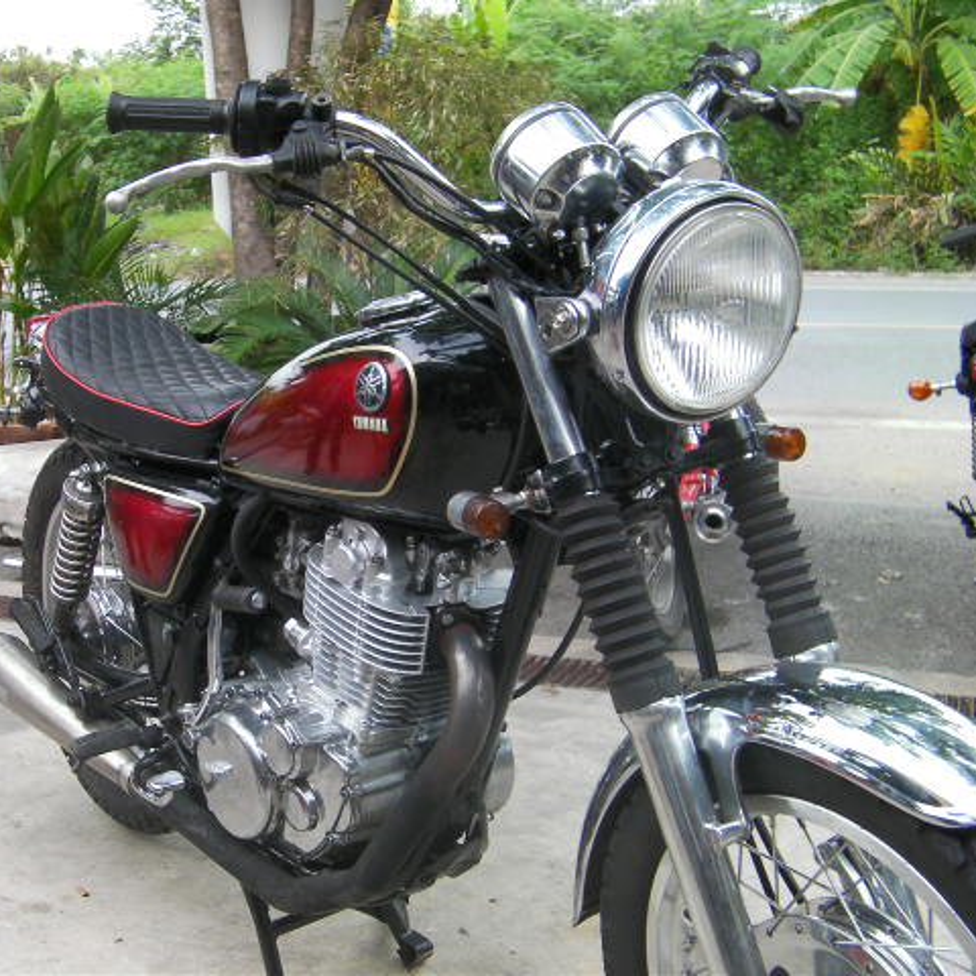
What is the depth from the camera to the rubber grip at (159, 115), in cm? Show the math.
Opposite edges: (106, 112), (228, 114)
Actual span across the view: about 11.5 cm
Apparent span = sqrt((228 - 106)^2 + (114 - 112)^2) = 122 px
Focal length: about 1430 px
Distance from the camera = focal length * actual span / apparent span = 1430 * 11.5 / 122 = 134.8 cm
